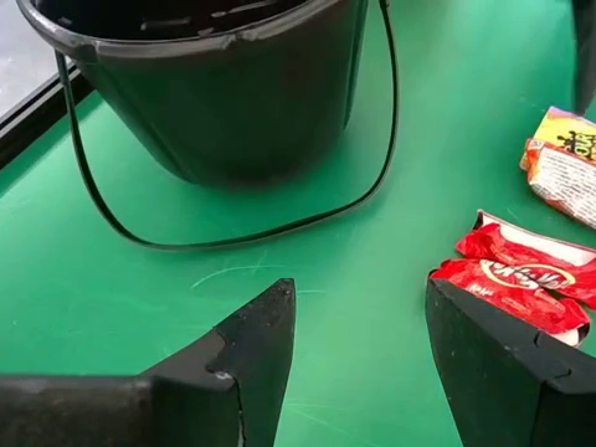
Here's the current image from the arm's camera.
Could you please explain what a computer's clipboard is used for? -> It temporarily holds copied or cut data so that it can be pasted elsewhere.
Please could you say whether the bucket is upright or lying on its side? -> The bucket is standing upright.
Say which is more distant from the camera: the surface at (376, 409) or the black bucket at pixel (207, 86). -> The surface at (376, 409)
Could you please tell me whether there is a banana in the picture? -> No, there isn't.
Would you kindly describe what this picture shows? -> A robot gripper is over a green surface with a dark bucket and some crumpled, colourful wrappers on it.
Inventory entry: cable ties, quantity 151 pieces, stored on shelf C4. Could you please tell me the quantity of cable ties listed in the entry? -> 151 pieces
